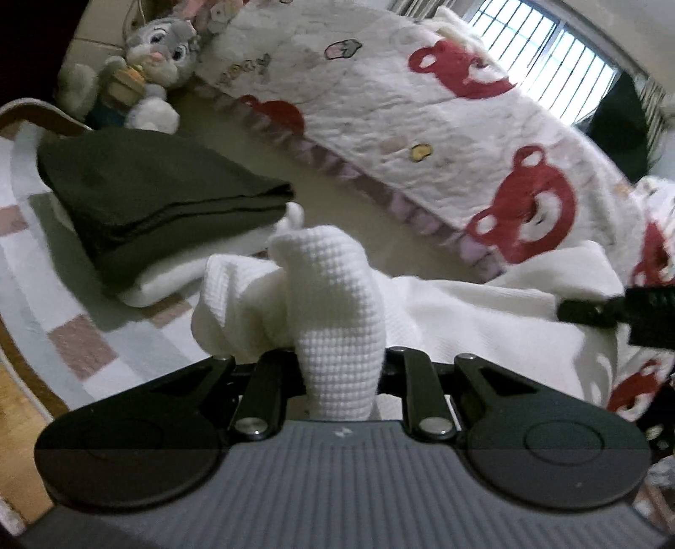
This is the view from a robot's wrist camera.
The actual distance between the spot at pixel (x=330, y=411) and the spot at pixel (x=84, y=392) is close to 25.8 cm.
The actual distance between the spot at pixel (x=364, y=188) and the spot at pixel (x=172, y=43) is close to 57.8 cm.
The actual distance between the spot at pixel (x=410, y=157) and the spot at pixel (x=381, y=232) is close to 16.3 cm.
For the spot at pixel (x=479, y=261) versus the spot at pixel (x=364, y=188), the deeper object is the spot at pixel (x=364, y=188).
From the lens, the spot at pixel (x=172, y=43) is about 52.3 cm away.
